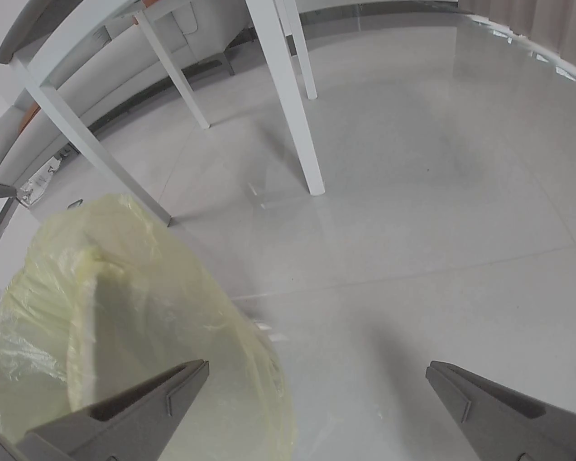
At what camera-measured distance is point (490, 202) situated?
229 millimetres

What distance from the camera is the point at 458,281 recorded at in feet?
0.66

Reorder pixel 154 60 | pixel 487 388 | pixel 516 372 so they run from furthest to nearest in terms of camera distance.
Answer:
1. pixel 154 60
2. pixel 516 372
3. pixel 487 388

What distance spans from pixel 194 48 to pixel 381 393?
1.17 metres

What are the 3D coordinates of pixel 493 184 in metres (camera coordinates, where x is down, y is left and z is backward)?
(-0.068, -0.269, -0.239)

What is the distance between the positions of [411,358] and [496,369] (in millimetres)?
89

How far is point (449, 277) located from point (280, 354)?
7.95 inches

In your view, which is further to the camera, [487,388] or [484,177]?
[484,177]

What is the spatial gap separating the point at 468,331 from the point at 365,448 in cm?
15.3

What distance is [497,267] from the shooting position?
0.19 meters

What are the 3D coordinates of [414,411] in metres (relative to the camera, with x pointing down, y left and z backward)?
(0.166, -0.114, -0.159)

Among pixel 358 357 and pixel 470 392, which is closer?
pixel 470 392

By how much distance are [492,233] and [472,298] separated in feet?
0.28

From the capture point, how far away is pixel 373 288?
235 millimetres

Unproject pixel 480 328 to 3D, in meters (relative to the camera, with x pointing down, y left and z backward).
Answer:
(0.093, -0.188, -0.171)

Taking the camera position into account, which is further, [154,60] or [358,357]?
[154,60]

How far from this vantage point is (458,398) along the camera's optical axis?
0.173 ft

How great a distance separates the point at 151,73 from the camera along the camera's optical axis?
892 mm

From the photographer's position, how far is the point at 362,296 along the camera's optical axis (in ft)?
0.77

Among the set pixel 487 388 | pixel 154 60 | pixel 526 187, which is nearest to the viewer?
pixel 487 388

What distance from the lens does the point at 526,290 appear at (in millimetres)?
165

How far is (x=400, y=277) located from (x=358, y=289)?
0.05 m

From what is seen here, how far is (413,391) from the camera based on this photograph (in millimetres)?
169
